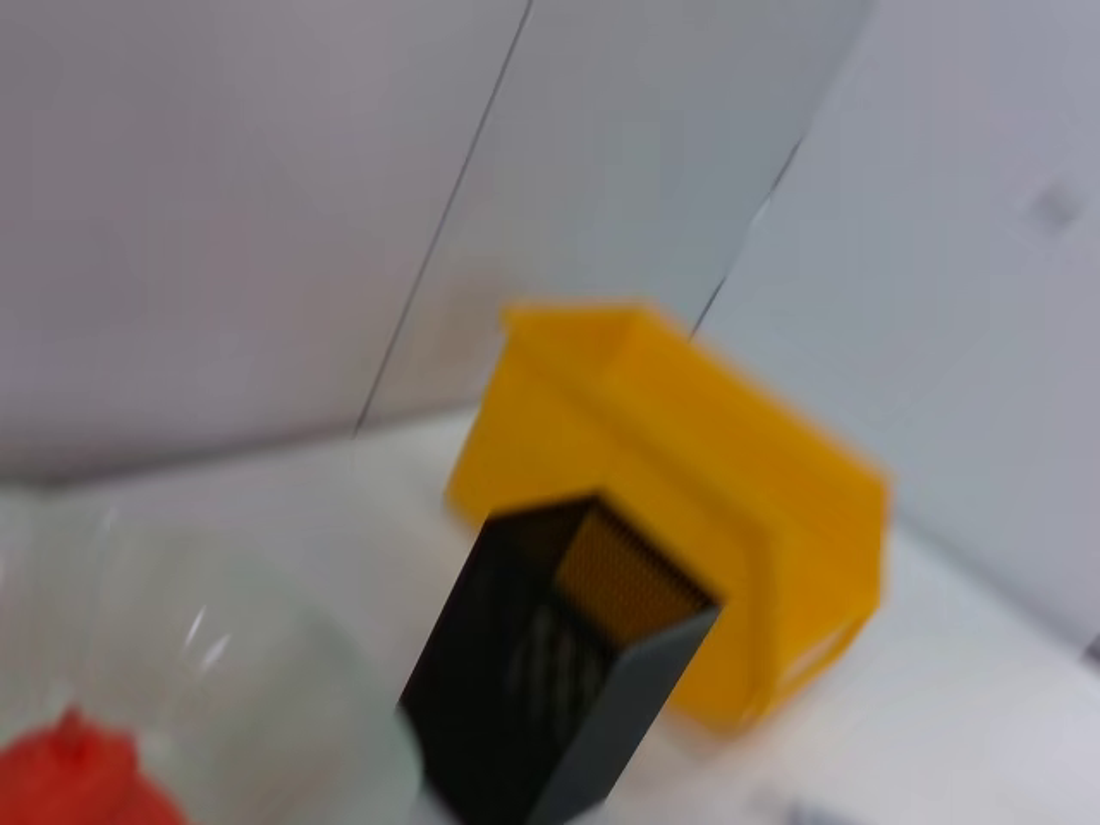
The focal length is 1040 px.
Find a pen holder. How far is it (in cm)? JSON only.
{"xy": [552, 679], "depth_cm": 35.8}
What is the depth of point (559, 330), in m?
0.559
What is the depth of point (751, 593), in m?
0.461
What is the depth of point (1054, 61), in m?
0.725
